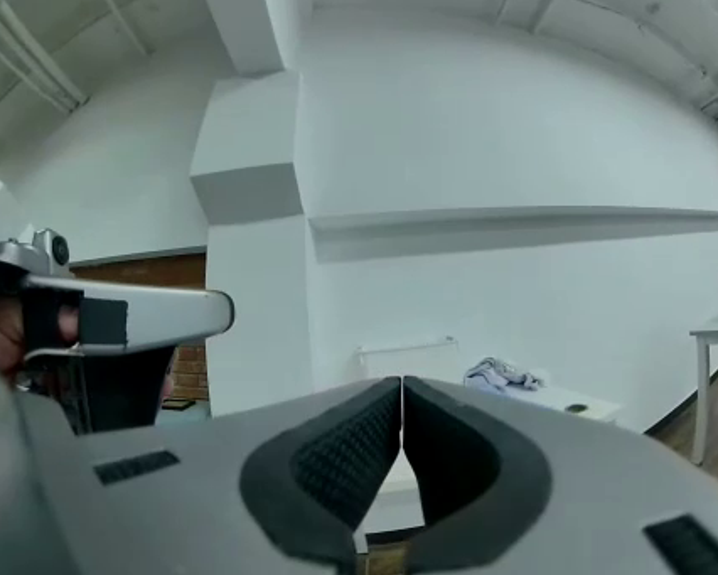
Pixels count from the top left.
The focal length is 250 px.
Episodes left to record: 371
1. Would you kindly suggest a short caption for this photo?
Gripper view of a white-walled room
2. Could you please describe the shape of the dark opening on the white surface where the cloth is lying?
It looks round, appearing as an oval from this angle.
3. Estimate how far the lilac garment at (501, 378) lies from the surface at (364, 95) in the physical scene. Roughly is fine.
Around 55 in, point to point.
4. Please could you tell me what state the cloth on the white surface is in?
Crumpled in a heap
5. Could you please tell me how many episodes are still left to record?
There are 371 episodes left to record.
